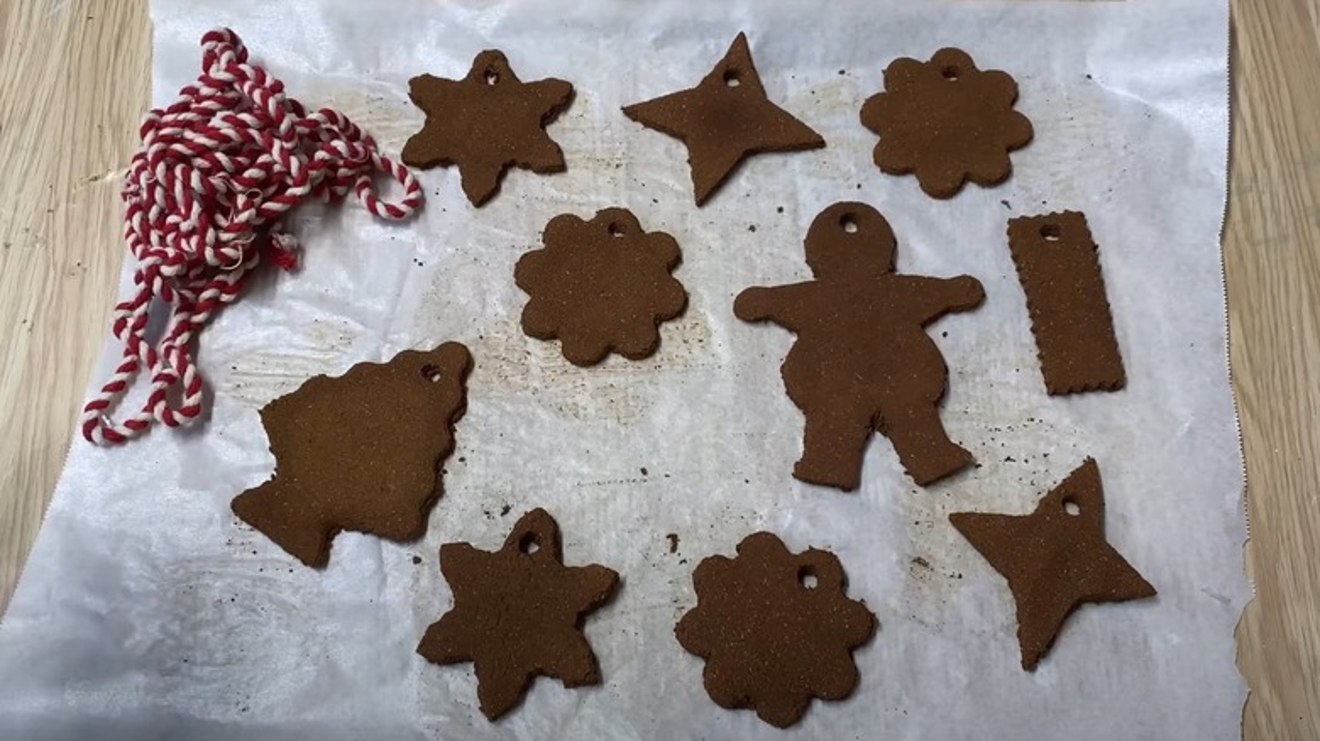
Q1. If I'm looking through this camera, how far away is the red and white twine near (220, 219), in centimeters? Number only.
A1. 51.8

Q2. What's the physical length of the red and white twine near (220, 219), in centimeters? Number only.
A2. 13.0

